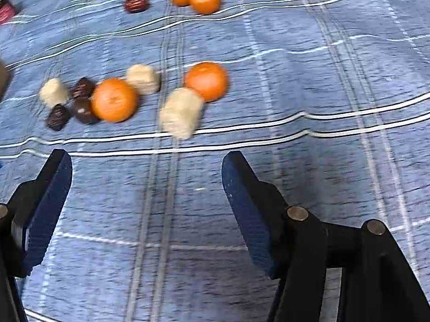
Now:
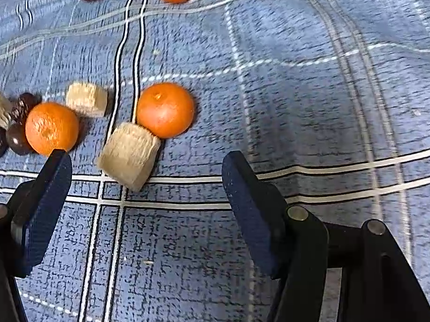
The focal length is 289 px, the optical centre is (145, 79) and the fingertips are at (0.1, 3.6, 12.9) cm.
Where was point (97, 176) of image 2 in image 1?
[153, 133]
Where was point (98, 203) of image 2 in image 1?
[155, 152]
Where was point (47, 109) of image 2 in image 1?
[114, 82]
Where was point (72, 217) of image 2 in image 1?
[132, 166]
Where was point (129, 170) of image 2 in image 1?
[180, 125]
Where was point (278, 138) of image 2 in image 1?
[288, 97]
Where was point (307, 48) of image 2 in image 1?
[305, 41]
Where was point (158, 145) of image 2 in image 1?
[201, 108]
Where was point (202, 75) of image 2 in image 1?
[230, 61]
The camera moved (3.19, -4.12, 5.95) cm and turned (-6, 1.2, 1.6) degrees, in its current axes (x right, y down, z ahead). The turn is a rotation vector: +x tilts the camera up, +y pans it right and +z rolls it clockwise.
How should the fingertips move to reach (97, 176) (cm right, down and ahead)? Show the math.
In image 1: (153, 133)
Lens distortion: small
With the camera's turn undone = (153, 133) rotated by (6, -1.2, -1.6) degrees = (148, 102)
Disparity in y = 102 - 176 = -74 px
Pixels from centre = 102 - 79 = 23 px
Depth = (focal length * move down - pixels from centre * move ahead) / disparity = (289 * (-4.12) - 23 * 5.95) / (-74) = (-1190.68 - 136.85) / (-74) = -1327.53 / (-74) = 17.9 cm
Right of the camera: about -3.2 cm
Down from the camera: about 6.3 cm
Offset = (right, down, depth) - fingertips = (-3.2, 6.3, 17.9) - (0.1, 3.6, 12.9) = (-3.3, 2.7, 5.0) cm
Would the fingertips close on that exact spot? no
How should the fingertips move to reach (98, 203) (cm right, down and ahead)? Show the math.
In image 1: (155, 152)
Lens distortion: too large to triangulate
Estimated depth: about 15.9 cm
Right of the camera: about -2.8 cm
Down from the camera: about 7.4 cm
Offset = (right, down, depth) - fingertips = (-2.8, 7.4, 15.9) - (0.1, 3.6, 12.9) = (-2.9, 3.8, 3.0) cm
Would the fingertips close on that exact spot? no
